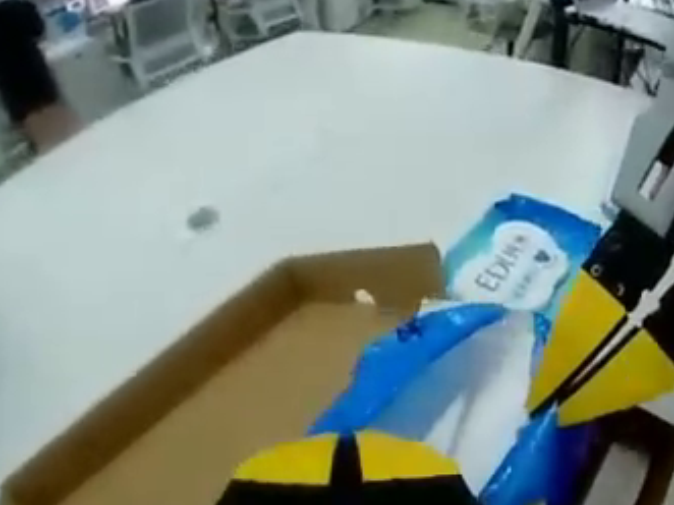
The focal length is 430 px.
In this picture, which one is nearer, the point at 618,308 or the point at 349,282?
the point at 618,308

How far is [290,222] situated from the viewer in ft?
1.503

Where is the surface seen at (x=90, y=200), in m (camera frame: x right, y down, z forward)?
(-0.374, -0.077, 0.574)

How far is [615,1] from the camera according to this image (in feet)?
2.621

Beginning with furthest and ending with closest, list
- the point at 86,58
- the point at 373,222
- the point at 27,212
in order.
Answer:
the point at 86,58
the point at 27,212
the point at 373,222

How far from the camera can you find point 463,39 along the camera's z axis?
330.2cm

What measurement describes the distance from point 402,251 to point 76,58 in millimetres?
2675

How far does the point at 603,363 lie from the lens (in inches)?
4.17

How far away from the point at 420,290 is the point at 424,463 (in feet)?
0.556

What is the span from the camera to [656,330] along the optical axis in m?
0.094

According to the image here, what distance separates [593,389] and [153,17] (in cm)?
269.8

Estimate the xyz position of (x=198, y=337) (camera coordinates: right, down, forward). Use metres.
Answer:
(-0.103, 0.063, 0.304)

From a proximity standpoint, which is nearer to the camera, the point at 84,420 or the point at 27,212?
the point at 84,420

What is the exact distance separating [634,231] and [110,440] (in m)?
0.326

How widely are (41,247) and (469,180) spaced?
0.573 metres

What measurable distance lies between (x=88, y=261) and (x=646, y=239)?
53.1cm

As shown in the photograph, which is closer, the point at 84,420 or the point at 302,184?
the point at 84,420

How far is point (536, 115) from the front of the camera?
0.575 m

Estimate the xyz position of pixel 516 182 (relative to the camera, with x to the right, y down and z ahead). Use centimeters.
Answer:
(20.5, -8.0, 45.8)

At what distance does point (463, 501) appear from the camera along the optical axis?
0.070 m

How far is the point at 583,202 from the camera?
41.7 cm

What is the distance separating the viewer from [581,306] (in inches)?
4.40

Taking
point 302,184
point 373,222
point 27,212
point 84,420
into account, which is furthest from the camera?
point 27,212
